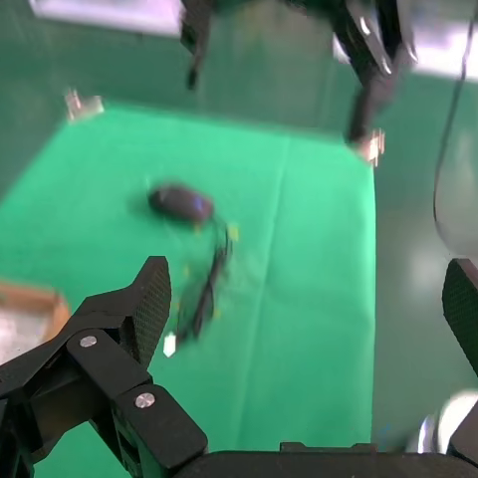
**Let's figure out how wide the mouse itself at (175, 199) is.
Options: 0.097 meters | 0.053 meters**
0.053 meters

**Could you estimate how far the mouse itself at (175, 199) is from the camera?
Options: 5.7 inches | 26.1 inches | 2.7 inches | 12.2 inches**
26.1 inches

